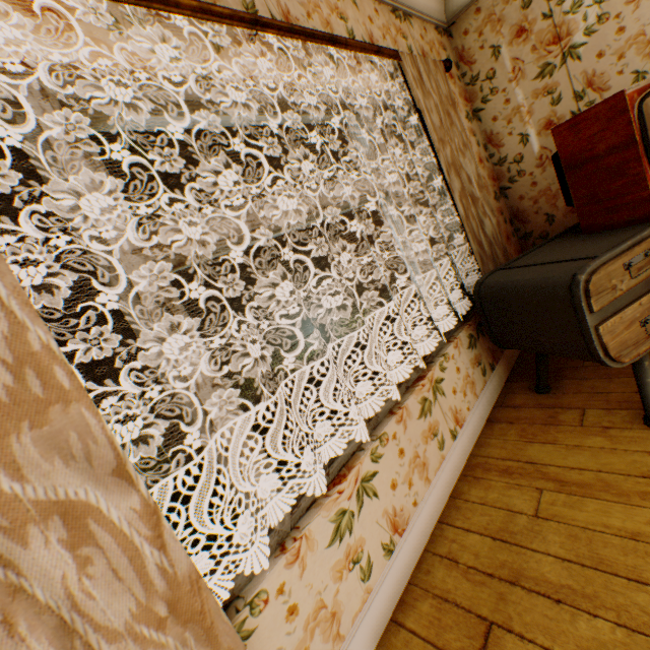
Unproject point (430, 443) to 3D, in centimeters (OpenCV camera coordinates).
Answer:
(60, 67, 184)

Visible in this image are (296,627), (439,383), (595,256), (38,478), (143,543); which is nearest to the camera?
(38,478)

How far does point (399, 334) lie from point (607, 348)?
16729mm

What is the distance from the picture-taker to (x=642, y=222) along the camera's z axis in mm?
1727

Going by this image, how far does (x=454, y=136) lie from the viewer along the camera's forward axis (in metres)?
2.56

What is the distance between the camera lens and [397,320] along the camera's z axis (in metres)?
21.3

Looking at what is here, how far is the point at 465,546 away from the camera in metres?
1.55

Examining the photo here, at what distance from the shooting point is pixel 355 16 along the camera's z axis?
2.09m

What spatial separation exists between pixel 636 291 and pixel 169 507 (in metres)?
14.1

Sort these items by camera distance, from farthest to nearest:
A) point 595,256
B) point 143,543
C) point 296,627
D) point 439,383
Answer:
point 439,383
point 595,256
point 296,627
point 143,543

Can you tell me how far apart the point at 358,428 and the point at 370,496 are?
11.8 inches

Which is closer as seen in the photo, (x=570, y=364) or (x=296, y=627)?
(x=296, y=627)

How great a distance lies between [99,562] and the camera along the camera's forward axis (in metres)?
0.74

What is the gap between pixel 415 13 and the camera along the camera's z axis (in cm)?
266

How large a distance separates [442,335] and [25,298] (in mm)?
2123

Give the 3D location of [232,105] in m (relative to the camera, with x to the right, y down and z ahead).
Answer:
(-0.41, -0.97, 1.43)

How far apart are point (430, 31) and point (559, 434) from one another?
341 centimetres

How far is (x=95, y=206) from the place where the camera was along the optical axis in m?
1.00

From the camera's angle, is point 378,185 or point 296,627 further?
point 378,185

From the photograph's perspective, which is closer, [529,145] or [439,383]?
[439,383]

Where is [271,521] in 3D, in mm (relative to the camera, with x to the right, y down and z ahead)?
(-197, 726, 1201)

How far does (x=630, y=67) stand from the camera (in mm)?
2520

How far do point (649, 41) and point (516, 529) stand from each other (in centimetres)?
353
